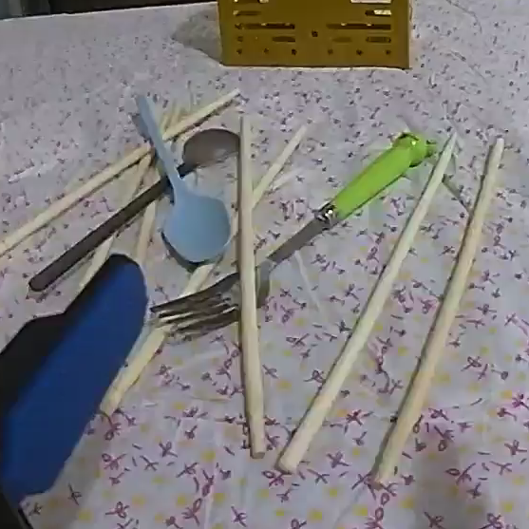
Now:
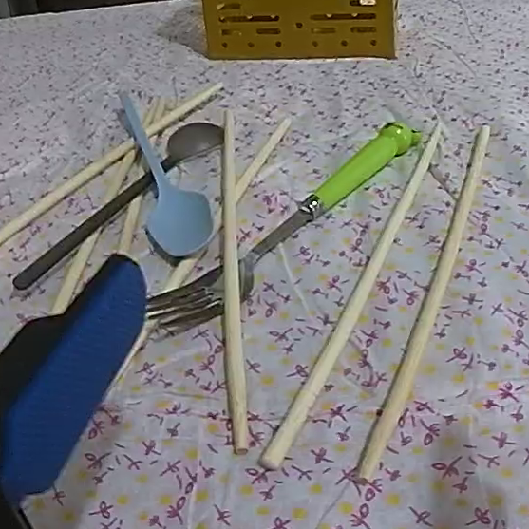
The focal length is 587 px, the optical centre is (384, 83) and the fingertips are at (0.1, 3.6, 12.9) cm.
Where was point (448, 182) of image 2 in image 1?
[463, 194]
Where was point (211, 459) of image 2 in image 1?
[228, 461]
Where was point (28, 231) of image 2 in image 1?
[43, 232]
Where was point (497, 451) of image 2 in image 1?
[509, 458]
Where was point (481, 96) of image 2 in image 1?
[495, 108]
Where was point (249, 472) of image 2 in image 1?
[266, 475]
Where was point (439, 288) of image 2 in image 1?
[453, 297]
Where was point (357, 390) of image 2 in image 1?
[373, 397]
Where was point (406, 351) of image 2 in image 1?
[421, 359]
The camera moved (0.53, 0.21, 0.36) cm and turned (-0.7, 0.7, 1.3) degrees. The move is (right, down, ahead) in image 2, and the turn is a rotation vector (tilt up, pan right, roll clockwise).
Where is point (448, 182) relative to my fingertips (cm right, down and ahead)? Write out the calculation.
In image 1: (463, 194)
Lens distortion: small
With the camera's turn undone = (463, 194) rotated by (0.7, -0.7, -1.3) degrees = (458, 185)
Parallax in x = 458 - 448 = 10 px
Pixels from centre = 458 - 384 = 74 px
Depth = (focal length * move right - pixels from centre * move ahead) / parallax = (587 * 0.53 - 74 * 0.36) / 10 = (311.11 - 26.64) / 10 = 284.47 / 10 = 28.4 cm
Right of the camera: about 3.2 cm
Down from the camera: about 4.9 cm
From the fingertips = (right, down, depth) - fingertips = (3.2, 4.9, 28.4) - (0.1, 3.6, 12.9) = (3.1, 1.3, 15.5) cm
If I closed now, would that point be between the fingertips? no
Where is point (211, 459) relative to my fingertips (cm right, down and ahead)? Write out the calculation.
In image 1: (228, 461)
Lens distortion: too large to triangulate
Estimated depth: about 14.6 cm
Right of the camera: about -5.3 cm
Down from the camera: about 11.4 cm
From the fingertips = (right, down, depth) - fingertips = (-5.3, 11.4, 14.6) - (0.1, 3.6, 12.9) = (-5.4, 7.8, 1.7) cm
If I closed now, would that point be between the fingertips? no
